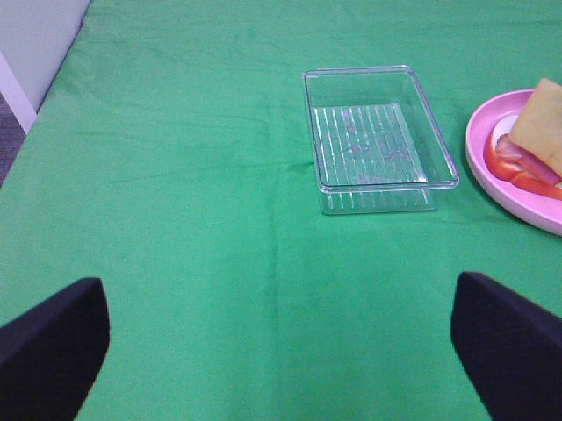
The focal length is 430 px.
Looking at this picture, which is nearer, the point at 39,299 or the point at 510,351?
the point at 510,351

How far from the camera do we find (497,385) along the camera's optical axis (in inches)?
3.98

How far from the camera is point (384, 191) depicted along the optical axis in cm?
42.9

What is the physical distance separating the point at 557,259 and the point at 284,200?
264 millimetres

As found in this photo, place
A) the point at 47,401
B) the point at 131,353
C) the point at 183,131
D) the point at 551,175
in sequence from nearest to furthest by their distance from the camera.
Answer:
the point at 47,401 → the point at 131,353 → the point at 551,175 → the point at 183,131

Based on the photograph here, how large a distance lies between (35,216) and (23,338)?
0.41 m

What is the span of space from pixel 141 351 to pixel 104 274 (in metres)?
0.09

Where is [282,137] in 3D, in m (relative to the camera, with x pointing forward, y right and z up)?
(0.517, 0.004, 0.065)

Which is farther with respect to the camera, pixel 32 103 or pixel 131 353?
pixel 32 103

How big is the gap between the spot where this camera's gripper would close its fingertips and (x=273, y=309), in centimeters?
26.7

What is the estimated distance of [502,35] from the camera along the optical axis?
2.155ft

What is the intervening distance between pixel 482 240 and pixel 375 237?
10.2cm

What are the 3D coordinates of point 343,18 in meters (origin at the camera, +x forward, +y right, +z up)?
(0.694, 0.103, 0.275)

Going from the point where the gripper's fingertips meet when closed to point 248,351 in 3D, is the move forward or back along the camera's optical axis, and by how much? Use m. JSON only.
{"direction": "forward", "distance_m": 0.235}

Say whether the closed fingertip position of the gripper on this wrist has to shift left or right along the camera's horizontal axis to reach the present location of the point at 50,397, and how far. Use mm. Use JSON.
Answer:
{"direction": "left", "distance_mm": 49}

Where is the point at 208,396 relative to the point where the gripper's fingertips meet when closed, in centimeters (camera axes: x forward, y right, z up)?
(21.3, -5.4, -12.6)

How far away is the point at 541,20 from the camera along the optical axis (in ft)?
2.25

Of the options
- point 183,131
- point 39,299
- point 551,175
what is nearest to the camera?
point 39,299

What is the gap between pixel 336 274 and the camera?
39.9 centimetres

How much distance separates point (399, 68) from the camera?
1.733ft

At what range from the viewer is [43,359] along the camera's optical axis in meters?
0.09

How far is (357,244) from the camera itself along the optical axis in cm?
42.0

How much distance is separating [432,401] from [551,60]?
1.699ft

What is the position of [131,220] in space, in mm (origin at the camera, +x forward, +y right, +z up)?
(439, -150, -30)

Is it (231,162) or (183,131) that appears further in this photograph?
(183,131)

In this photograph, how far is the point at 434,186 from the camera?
41.6 centimetres

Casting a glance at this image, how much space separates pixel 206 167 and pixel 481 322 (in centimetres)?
40.5
